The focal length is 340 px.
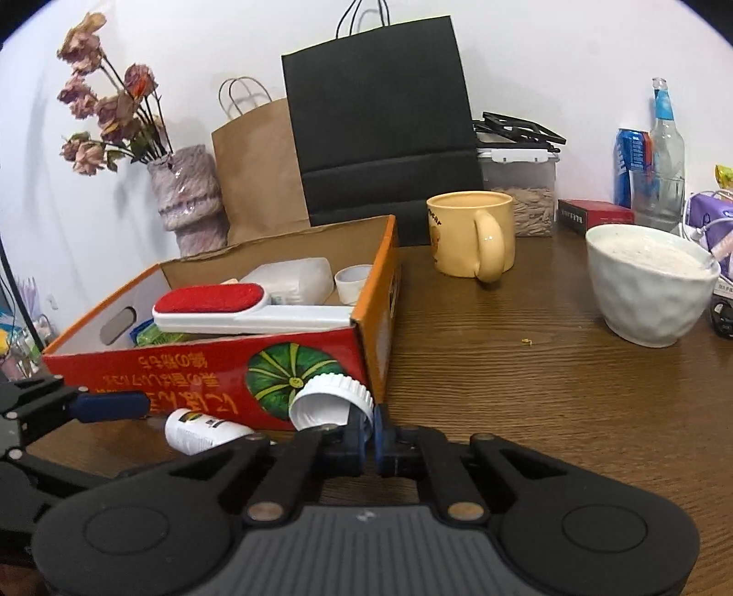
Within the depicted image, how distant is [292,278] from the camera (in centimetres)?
31.6

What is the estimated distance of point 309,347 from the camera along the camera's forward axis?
0.516 feet

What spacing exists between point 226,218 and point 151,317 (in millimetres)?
319

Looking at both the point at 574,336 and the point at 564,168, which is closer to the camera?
the point at 574,336

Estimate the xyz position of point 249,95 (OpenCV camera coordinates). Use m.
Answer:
(-0.221, -0.437, 0.496)

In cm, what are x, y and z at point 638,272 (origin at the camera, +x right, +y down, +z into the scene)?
(16.8, -3.6, 16.1)

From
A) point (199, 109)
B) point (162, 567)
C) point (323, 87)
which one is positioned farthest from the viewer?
point (199, 109)

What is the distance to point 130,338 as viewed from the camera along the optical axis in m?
0.341

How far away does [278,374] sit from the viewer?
0.169 metres

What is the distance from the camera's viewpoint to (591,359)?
0.652 feet

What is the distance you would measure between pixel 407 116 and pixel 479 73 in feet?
0.572

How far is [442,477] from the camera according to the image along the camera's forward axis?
6.9 cm

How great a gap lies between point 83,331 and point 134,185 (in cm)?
62.2

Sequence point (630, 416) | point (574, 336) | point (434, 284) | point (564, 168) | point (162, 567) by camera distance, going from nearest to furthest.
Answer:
point (162, 567) → point (630, 416) → point (574, 336) → point (434, 284) → point (564, 168)

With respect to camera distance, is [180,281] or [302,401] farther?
[180,281]

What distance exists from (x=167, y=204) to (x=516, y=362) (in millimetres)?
620

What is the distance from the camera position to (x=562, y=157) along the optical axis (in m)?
0.432

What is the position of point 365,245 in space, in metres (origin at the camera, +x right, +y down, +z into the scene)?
(-0.003, -0.089, 0.353)

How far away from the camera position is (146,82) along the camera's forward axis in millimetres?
322

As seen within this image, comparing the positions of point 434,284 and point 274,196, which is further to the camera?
point 274,196

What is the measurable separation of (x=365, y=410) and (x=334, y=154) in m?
0.407

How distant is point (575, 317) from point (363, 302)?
0.189m

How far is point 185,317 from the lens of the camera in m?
0.279
